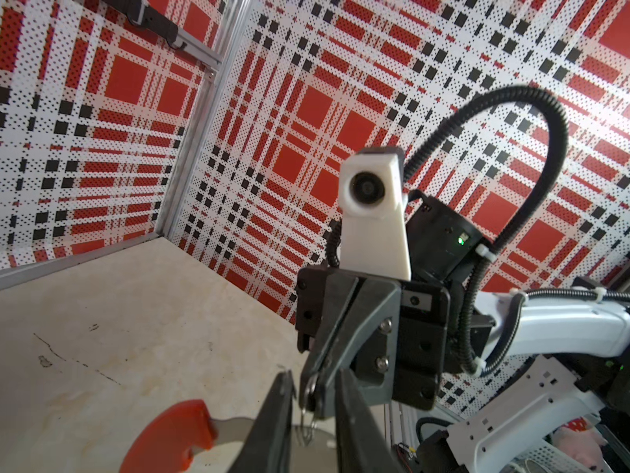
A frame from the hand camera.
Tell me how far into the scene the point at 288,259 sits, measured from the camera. around 73.9 cm
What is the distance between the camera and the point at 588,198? around 55.8 cm
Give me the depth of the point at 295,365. around 59.1 cm
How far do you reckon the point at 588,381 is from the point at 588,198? around 41.6 cm
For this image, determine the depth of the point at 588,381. around 32.1 cm
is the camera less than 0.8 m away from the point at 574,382 yes
